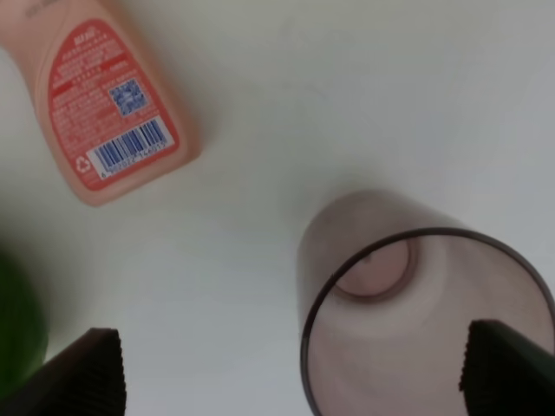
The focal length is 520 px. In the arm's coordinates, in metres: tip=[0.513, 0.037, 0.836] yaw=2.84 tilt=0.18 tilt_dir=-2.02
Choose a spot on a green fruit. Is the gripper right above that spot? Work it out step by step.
Green fruit: pixel (23, 333)
Where the gripper would land: (282, 227)
Error right in the image ≈ -0.096 m
Error up in the image ≈ -0.030 m
Image right, in the arm's axes = (cos(yaw), sin(yaw)) = (cos(2.84), sin(2.84)) = (-0.955, 0.297)
Image up, in the arm's axes = (-sin(yaw), cos(yaw)) = (-0.297, -0.955)
Move = error right × image right + error up × image up = -0.096 × (-0.955, 0.297) + (-0.030) × (-0.297, -0.955) = (0.101, 0.000) m
Goal = tip + move = (0.513, 0.037) + (0.101, 0.000) = (0.614, 0.037) m
Length of the move = √(0.101² + 0.000²) = 0.101 m
Lined up (within 0.02 m)? 0.101 ≥ 0.02, so no
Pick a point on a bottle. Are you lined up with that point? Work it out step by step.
Bottle: pixel (118, 129)
Where the gripper would land: (282, 227)
Error right in the image ≈ -0.059 m
Error up in the image ≈ 0.045 m
Image right, in the arm's axes = (cos(yaw), sin(yaw)) = (cos(2.84), sin(2.84)) = (-0.955, 0.297)
Image up, in the arm's axes = (-sin(yaw), cos(yaw)) = (-0.297, -0.955)
Move = error right × image right + error up × image up = -0.059 × (-0.955, 0.297) + 0.045 × (-0.297, -0.955) = (0.043, -0.060) m
Goal = tip + move = (0.513, 0.037) + (0.043, -0.060) = (0.556, -0.023) m
Length of the move = √(0.043² + (-0.060)²) = 0.074 m
Lined up (within 0.02 m)? 0.074 ≥ 0.02, so no
